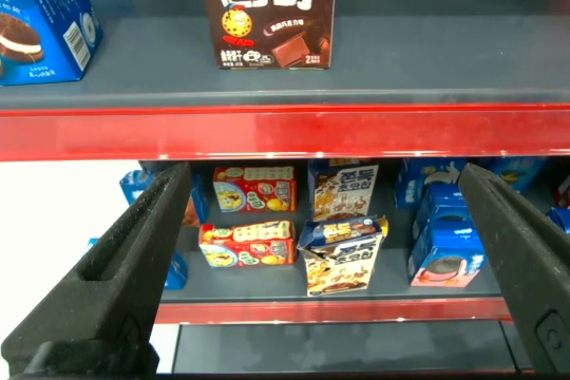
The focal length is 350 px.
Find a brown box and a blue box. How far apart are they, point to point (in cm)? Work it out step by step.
Brown box: pixel (268, 31), depth: about 24.9 cm
Blue box: pixel (24, 38), depth: about 23.9 cm
Gap across the image: about 17.0 cm
Depth gap = 24.9 - 23.9 = 1.0 cm
Total distance = sqrt(gap across the image^2 + depth gap^2) = sqrt(17.0^2 + 1.0^2) = 17.0 cm
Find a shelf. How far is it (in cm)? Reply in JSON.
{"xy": [299, 133], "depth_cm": 25.6}
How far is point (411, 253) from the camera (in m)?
0.586
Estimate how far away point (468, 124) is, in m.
0.256
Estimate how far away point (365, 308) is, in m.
0.572
